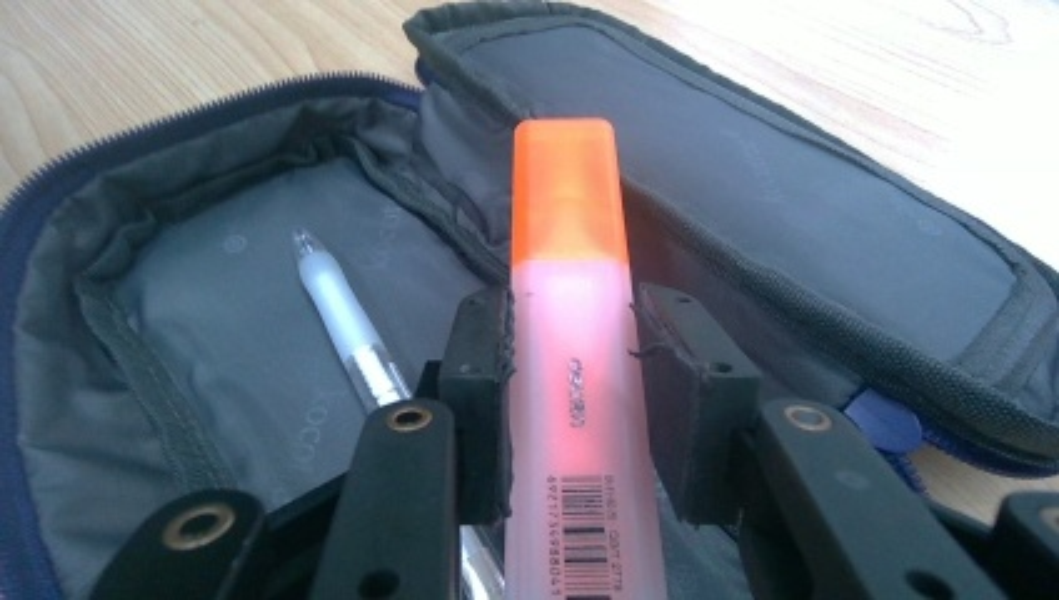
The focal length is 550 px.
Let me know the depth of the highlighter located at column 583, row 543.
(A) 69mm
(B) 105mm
(A)
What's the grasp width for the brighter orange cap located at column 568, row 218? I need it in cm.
1.8cm
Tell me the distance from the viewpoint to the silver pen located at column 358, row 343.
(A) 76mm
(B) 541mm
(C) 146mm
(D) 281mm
(C)
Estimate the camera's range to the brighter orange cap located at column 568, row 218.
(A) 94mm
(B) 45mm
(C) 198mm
(A)
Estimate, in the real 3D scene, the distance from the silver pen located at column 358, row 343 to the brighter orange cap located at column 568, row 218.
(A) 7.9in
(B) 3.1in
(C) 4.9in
(B)
